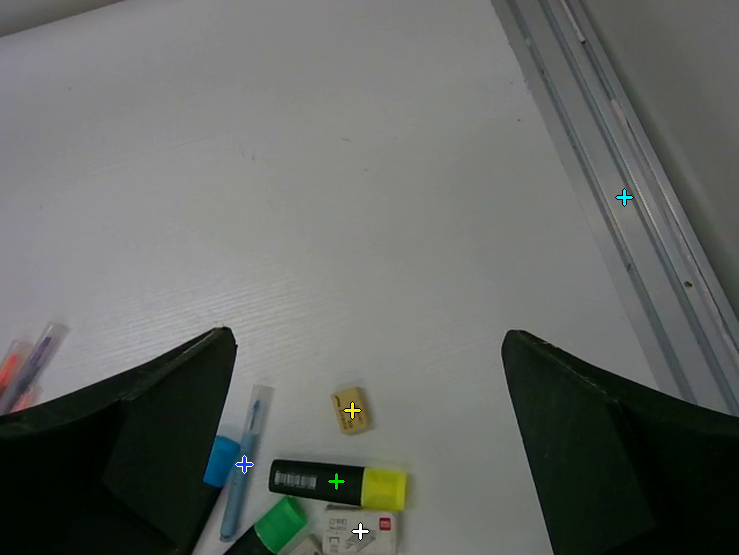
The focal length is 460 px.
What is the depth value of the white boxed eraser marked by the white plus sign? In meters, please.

0.328 m.

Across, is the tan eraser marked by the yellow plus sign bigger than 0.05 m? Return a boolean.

False

